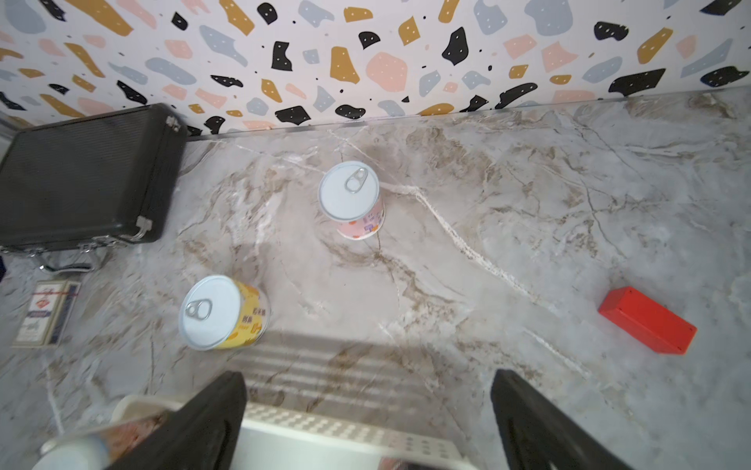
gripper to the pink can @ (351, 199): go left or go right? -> Left.
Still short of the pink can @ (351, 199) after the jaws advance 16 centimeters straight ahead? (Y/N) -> Y.
